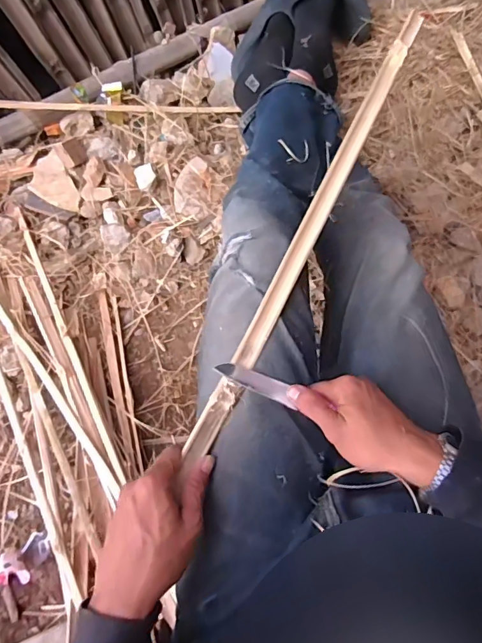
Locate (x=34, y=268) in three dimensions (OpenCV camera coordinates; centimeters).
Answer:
(-36.4, -10.0, 82.2)

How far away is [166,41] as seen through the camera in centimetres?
84.4

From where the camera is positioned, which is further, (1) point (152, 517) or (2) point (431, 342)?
(2) point (431, 342)

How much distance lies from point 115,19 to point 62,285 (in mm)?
505

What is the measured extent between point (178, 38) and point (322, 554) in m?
0.90

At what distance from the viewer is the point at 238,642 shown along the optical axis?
394 millimetres

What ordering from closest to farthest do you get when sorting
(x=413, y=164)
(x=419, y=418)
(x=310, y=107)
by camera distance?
(x=419, y=418) → (x=310, y=107) → (x=413, y=164)

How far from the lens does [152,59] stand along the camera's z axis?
829mm

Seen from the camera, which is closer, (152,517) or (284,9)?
(152,517)

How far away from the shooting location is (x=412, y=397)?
18.67 inches

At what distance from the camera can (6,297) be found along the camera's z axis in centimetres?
83.1

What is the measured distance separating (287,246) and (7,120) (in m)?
0.64

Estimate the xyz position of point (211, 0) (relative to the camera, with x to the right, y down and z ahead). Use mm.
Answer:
(-60, -653, 833)

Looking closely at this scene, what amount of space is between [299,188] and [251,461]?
1.122ft

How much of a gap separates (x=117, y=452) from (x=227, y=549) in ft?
1.25

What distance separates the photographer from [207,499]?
449mm

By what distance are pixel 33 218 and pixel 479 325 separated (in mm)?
825

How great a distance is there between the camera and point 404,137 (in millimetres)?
799

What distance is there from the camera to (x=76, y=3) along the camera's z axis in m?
0.74

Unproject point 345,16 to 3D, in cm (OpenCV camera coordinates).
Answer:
(19.7, -57.7, 75.4)

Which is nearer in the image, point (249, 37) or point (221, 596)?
point (221, 596)

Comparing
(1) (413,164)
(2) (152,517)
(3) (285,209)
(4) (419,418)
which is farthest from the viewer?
(1) (413,164)

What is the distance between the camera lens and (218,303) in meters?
0.50
